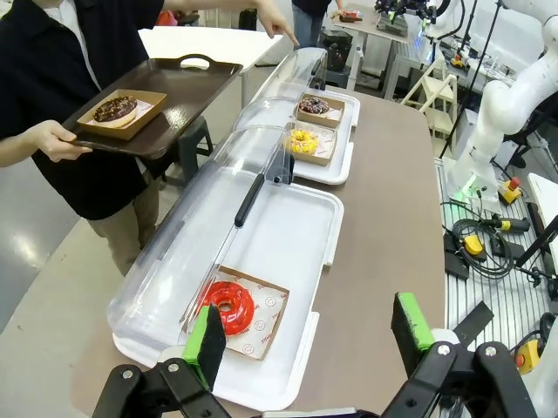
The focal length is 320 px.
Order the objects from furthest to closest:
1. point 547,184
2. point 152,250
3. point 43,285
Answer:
point 43,285, point 547,184, point 152,250

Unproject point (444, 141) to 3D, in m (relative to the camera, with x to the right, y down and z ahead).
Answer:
(1.255, -0.538, 2.112)

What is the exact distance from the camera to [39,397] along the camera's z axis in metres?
0.975

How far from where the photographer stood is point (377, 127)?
93.4 cm

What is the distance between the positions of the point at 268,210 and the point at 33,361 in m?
1.459

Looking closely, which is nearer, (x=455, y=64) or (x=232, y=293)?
(x=232, y=293)

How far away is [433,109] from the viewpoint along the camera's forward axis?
6.687 ft

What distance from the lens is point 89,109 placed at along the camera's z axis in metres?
0.548

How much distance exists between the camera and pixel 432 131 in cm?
216.2

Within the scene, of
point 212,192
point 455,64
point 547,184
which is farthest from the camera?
point 455,64

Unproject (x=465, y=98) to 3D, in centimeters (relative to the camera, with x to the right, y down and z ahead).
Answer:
(139.5, -84.9, 195.4)

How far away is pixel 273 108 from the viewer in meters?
0.634

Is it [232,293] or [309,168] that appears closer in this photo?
[232,293]

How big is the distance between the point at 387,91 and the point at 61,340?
8.771 feet

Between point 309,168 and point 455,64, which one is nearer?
point 309,168

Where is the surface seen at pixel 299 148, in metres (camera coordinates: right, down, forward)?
(0.054, -0.160, 0.771)

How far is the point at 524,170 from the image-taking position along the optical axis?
2391 millimetres

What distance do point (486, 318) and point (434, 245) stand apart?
0.276 m

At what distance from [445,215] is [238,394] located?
0.819m

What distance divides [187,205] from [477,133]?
2.970 ft

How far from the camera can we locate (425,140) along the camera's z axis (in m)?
0.920

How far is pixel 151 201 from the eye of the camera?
1117 mm

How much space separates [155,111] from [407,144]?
711 mm
